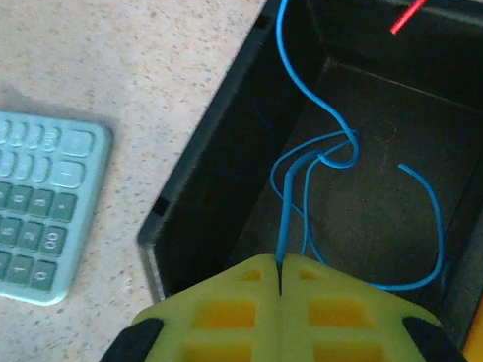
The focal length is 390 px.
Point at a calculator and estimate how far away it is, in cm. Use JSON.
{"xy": [32, 170], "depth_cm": 26.1}
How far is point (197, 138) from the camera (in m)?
0.16
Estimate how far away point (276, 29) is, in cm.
17.1
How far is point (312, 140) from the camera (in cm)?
22.5
